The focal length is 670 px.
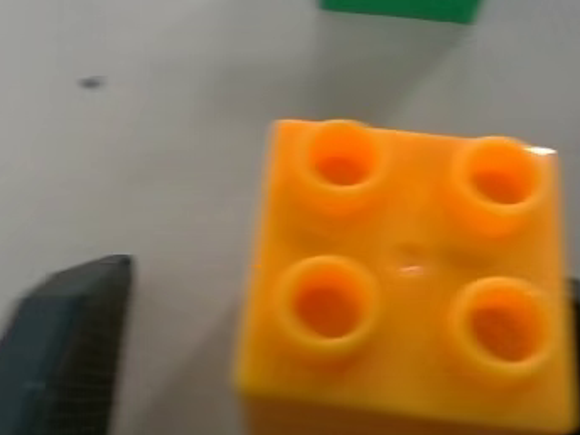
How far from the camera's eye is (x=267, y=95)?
0.126 m

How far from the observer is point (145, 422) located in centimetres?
9.3

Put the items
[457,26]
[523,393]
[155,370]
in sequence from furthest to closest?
1. [457,26]
2. [155,370]
3. [523,393]

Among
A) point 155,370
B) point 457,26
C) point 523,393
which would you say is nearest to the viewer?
point 523,393

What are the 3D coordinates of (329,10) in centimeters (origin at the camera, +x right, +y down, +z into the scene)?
(0.8, -4.2, 13.6)

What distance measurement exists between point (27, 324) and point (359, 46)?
0.085 meters

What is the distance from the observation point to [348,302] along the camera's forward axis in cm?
7.2

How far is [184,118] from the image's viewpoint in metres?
0.123

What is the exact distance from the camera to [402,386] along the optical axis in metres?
0.070

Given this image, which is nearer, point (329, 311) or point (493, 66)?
point (329, 311)

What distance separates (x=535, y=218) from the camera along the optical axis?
77 millimetres

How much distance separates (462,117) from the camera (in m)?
0.122

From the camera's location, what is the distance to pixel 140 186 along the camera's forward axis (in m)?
0.115

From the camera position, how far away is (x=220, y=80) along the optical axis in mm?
128

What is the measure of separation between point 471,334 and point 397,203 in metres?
0.018

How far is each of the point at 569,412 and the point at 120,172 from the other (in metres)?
0.080

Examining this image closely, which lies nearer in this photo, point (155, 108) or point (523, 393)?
point (523, 393)

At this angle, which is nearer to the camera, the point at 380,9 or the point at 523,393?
the point at 523,393

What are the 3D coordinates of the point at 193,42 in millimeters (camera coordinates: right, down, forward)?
(-19, -35, 133)

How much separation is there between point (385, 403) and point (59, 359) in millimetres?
35

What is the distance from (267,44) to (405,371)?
0.266 feet

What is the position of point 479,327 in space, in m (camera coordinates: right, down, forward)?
(0.021, 0.012, 0.075)
